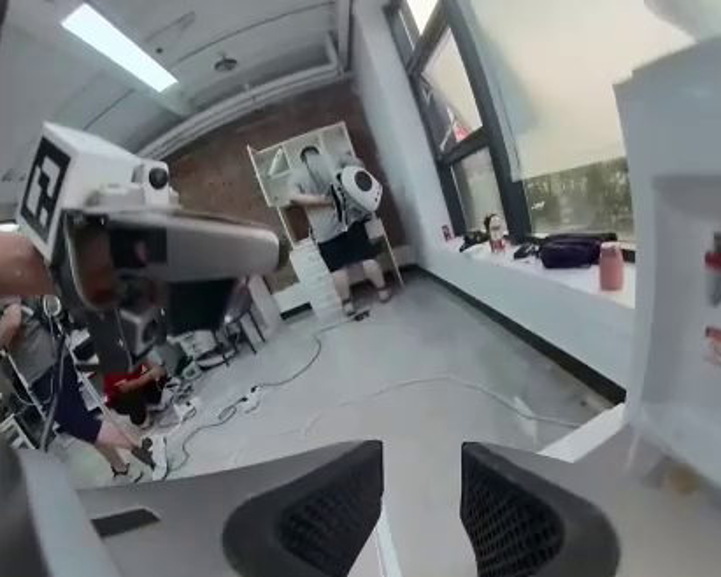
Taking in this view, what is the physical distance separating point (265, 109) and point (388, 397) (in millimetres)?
3353

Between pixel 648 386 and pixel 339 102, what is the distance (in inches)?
140.27

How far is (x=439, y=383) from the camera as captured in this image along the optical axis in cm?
113.8

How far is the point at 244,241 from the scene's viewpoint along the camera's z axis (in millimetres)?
141

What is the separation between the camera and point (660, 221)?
15.3cm

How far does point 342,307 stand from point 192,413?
5.365 ft

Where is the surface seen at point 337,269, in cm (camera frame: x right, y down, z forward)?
(-21.6, -18.2, 254.7)

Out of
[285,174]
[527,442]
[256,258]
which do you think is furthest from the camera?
[285,174]

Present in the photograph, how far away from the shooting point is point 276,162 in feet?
9.384

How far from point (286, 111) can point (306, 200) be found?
4.835 feet

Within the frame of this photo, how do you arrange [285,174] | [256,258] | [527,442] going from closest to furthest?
[256,258], [527,442], [285,174]

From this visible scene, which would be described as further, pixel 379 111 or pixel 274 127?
pixel 274 127

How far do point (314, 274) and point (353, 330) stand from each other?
0.861 meters

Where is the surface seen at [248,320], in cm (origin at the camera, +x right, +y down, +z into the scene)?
(-125.5, 33.1, 295.2)

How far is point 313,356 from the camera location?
2.028 meters

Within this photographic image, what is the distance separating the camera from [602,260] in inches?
22.83

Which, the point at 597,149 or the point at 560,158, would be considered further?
the point at 560,158

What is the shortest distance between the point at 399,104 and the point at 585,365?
2347mm

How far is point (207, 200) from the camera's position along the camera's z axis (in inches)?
124.53

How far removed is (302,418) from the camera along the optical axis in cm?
133.4

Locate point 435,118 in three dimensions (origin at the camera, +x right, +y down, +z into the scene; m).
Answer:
(0.568, -1.450, 2.002)

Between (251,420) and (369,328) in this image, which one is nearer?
(251,420)

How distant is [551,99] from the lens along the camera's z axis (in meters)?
0.826
